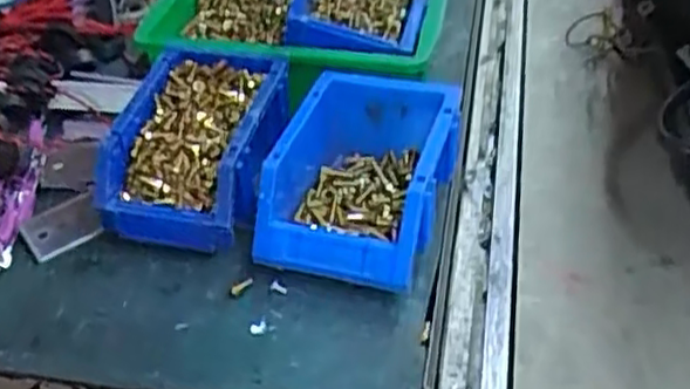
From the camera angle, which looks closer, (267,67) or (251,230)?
(251,230)

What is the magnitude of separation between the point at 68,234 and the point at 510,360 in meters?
0.317

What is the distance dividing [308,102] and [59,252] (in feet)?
0.684

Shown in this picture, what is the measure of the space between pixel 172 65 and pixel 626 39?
0.447m

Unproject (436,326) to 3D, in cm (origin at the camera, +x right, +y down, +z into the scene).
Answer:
(5.9, 8.6, 52.3)

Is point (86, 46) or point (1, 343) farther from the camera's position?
point (86, 46)

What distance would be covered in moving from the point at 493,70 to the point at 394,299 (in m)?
0.382

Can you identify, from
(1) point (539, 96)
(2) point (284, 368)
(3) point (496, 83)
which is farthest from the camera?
(3) point (496, 83)

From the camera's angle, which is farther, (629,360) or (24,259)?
(24,259)

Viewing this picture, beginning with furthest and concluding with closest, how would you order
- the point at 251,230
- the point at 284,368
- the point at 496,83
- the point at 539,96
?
the point at 496,83, the point at 539,96, the point at 251,230, the point at 284,368

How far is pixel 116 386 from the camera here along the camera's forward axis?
0.475 meters

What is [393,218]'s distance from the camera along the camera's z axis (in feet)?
1.805

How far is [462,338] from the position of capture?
0.524 m

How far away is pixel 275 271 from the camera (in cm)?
53.3

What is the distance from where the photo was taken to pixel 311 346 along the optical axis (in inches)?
19.79

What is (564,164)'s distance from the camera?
645 mm

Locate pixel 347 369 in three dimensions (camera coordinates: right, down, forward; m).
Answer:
(0.001, 0.108, 0.492)

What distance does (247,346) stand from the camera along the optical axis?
506mm

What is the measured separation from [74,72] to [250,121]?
23.3 centimetres

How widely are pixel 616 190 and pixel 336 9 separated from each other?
0.270 meters

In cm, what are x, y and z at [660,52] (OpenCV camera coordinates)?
(27.1, -12.2, 70.5)

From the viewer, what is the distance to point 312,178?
0.597 meters

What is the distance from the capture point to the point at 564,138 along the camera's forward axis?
0.671 metres
